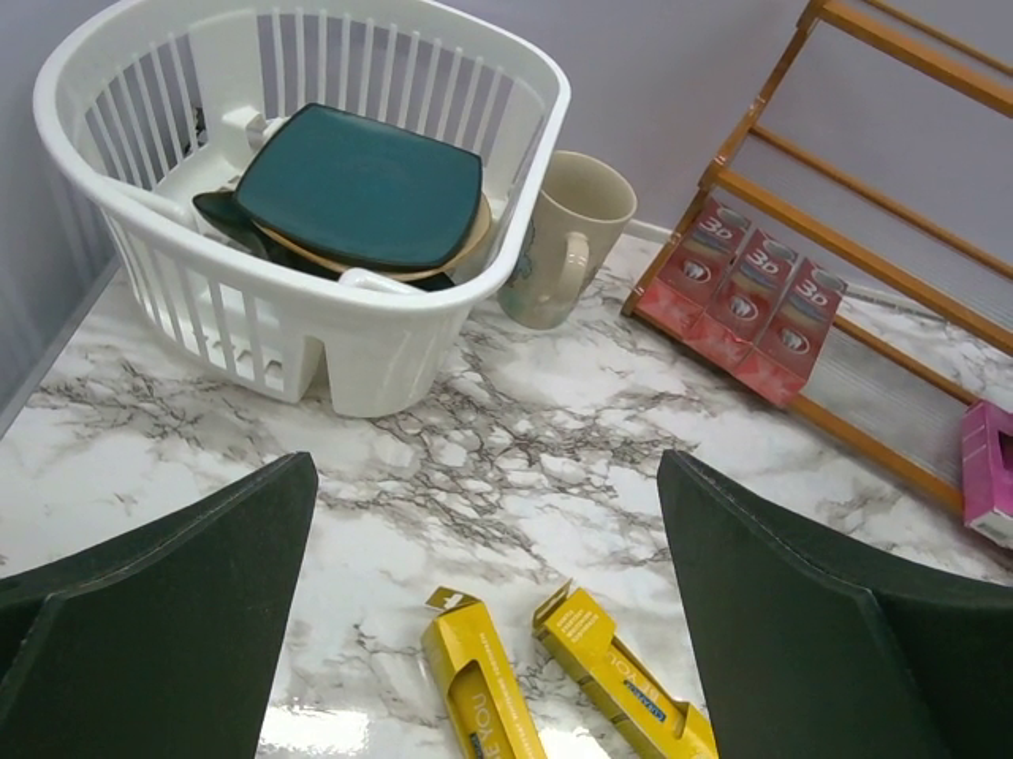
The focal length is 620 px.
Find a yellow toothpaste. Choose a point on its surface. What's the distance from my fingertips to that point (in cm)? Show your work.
Where the fingertips would meet: pixel (484, 465), depth ≈ 14.9 cm
Yellow toothpaste: pixel (662, 728), depth ≈ 36.8 cm
Forward = object depth - fingertip depth = 36.8 - 14.9 = 21.9 cm
Right of the fingertips ≈ 9.7 cm
Down from the fingertips ≈ 18.6 cm
Straight-line distance = √(forward² + right² + down²) = √(21.9² + 9.7² + 18.6²) = 30.3 cm
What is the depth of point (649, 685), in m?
0.393
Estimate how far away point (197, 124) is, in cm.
55.8
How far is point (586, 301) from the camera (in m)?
0.635
